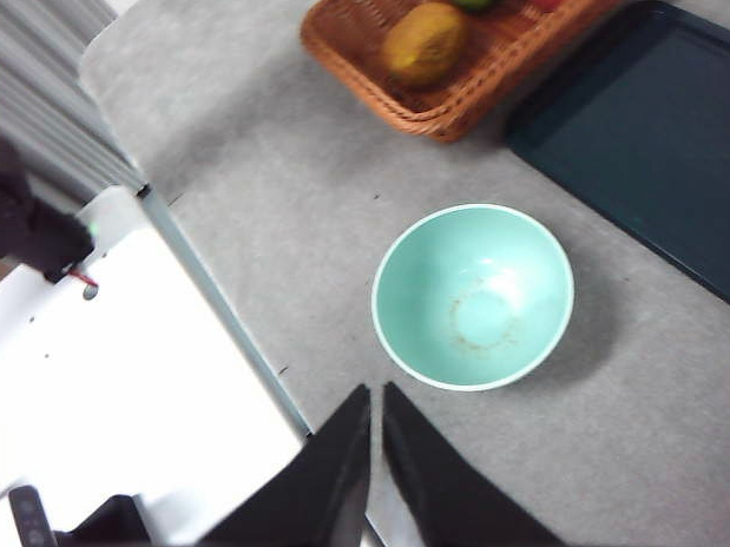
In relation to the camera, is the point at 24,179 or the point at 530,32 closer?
the point at 530,32

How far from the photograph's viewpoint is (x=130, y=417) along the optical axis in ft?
1.427

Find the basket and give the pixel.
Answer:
(458, 81)

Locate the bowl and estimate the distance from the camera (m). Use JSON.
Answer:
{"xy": [473, 294], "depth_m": 0.373}

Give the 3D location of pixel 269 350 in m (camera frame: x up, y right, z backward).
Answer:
(-0.060, -0.074, -0.415)

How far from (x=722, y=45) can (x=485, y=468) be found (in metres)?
0.339

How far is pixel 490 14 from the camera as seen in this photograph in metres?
0.453

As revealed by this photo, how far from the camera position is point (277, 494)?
77mm

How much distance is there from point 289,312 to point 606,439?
0.787 feet

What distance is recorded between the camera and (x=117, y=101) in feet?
2.035

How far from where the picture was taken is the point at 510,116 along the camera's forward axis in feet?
1.365

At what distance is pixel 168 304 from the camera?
18.55 inches

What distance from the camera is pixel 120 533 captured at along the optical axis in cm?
38.1

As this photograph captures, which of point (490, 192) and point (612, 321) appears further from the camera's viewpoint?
point (490, 192)

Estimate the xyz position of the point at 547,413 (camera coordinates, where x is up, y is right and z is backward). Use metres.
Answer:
(-0.086, 0.113, -0.327)

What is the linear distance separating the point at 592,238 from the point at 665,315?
6.8 centimetres

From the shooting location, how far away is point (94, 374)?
46.8 cm

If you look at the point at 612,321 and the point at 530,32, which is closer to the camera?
the point at 612,321

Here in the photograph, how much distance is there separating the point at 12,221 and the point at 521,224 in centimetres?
43.5
